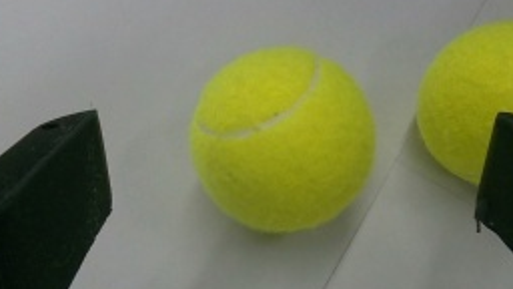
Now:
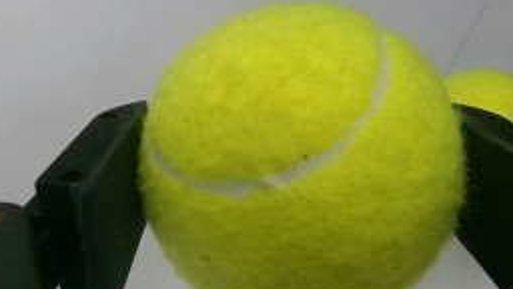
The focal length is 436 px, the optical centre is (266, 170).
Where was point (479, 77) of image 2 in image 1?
[508, 28]
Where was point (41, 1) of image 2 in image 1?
out of view
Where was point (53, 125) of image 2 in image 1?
[25, 99]
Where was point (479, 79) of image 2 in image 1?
[508, 31]
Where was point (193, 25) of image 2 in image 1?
out of view
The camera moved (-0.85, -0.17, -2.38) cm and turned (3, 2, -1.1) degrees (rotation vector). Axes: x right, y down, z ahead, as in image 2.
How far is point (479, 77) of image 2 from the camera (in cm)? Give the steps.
Match in image 1: (508, 28)
Lens distortion: small
With the camera's turn undone = (508, 28) rotated by (-3, -2, 1.1) degrees = (487, 60)
Shift in y = 60 - 77 = -17 px
Pixels from centre = 60 - 170 = -110 px
Depth = (focal length · move down - pixels from centre · move ahead) / shift = (436 · (-0.17) - (-110) · (-2.38)) / (-17) = (-74.12 - 261.8) / (-17) = -335.92 / (-17) = 19.8 cm
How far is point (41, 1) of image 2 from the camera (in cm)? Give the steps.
Match in image 1: out of view, so can't triangulate
Depth ≈ 26.1 cm
